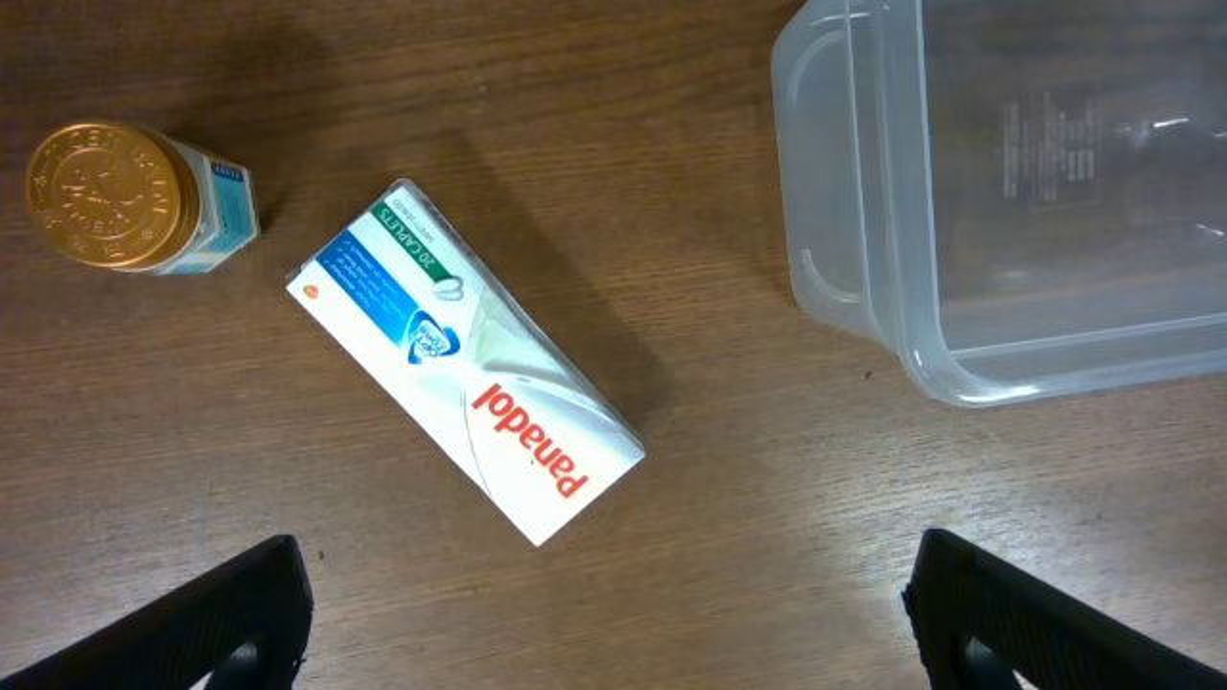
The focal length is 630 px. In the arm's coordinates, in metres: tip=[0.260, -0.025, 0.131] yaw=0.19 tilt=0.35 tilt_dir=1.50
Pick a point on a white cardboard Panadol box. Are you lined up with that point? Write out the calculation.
White cardboard Panadol box: at (407, 298)
Going straight down, the gripper lands at: (580, 407)
Error right in the picture ≈ -0.055 m
Error up in the picture ≈ 0.036 m
Picture right, in the arm's axes = (cos(yaw), sin(yaw)) = (cos(0.19), sin(0.19)) = (0.982, 0.189)
Picture up, in the arm's axes = (-sin(yaw), cos(yaw)) = (-0.189, 0.982)
Move = error right × picture right + error up × picture up = -0.055 × (0.982, 0.189) + 0.036 × (-0.189, 0.982) = (-0.061, 0.025) m
Target = tip + move = (0.260, -0.025) + (-0.061, 0.025) = (0.199, 0.000) m
Distance to move = √((-0.061)² + 0.025²) = 0.066 m
Lined up (within 0.02 m)? 0.066 ≥ 0.02, so no
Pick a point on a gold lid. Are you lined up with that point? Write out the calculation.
Gold lid: at (112, 198)
Going straight down, the gripper lands at: (580, 407)
Error right in the picture ≈ -0.126 m
Error up in the picture ≈ 0.064 m
Picture right, in the arm's axes = (cos(yaw), sin(yaw)) = (cos(0.19), sin(0.19)) = (0.982, 0.189)
Picture up, in the arm's axes = (-sin(yaw), cos(yaw)) = (-0.189, 0.982)
Move = error right × picture right + error up × picture up = -0.126 × (0.982, 0.189) + 0.064 × (-0.189, 0.982) = (-0.136, 0.039) m
Target = tip + move = (0.260, -0.025) + (-0.136, 0.039) = (0.124, 0.014) m
Distance to move = √((-0.136)² + 0.039²) = 0.141 m
Lined up (within 0.02 m)? 0.141 ≥ 0.02, so no
